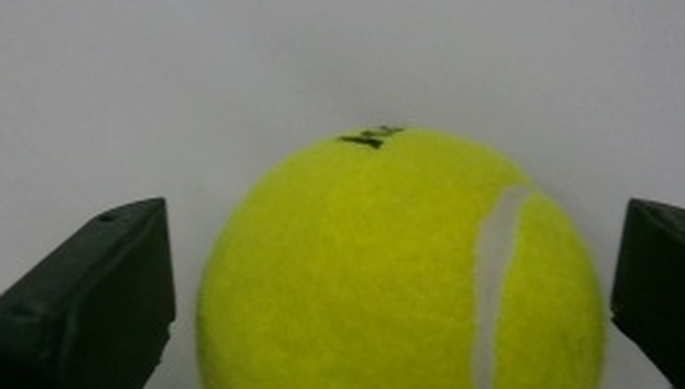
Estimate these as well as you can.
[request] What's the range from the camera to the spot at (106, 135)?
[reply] 5.8 inches
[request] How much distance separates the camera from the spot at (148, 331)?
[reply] 3.2 inches
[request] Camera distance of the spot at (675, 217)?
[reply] 3.4 inches
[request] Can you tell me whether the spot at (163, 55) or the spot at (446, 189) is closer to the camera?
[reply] the spot at (446, 189)
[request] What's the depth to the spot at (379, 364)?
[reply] 2.7 inches
